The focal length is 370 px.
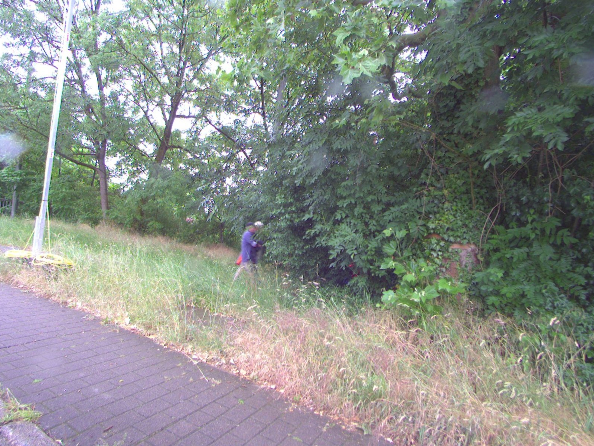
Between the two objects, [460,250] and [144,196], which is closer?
[460,250]

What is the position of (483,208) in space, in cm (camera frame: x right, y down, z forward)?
(208, -15, 423)

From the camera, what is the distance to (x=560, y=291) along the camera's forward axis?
3.62 metres

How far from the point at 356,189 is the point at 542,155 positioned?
183 cm

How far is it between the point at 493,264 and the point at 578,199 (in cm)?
107

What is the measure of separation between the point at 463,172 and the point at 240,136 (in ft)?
9.69

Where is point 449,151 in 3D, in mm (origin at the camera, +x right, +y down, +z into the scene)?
(1770, -802, 4401)

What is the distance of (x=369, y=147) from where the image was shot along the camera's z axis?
418cm

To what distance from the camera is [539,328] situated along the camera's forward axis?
361 cm

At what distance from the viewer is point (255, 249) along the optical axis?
930 cm

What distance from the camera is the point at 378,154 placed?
13.9 feet

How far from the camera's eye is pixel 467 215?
13.9ft

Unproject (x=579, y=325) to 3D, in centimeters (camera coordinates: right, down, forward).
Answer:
(252, 89, 341)

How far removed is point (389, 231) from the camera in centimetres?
432

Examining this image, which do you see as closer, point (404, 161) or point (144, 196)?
point (404, 161)

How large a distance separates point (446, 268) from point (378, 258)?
0.75 metres

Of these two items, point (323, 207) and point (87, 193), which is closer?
point (323, 207)

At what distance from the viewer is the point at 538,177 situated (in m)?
4.17

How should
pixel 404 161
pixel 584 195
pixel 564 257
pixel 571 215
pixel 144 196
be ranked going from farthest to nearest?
pixel 144 196, pixel 404 161, pixel 571 215, pixel 564 257, pixel 584 195

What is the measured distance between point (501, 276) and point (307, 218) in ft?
7.44

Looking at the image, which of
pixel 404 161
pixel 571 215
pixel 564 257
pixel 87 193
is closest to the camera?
pixel 564 257

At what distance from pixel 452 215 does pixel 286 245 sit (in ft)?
8.19

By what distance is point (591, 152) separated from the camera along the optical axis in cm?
416
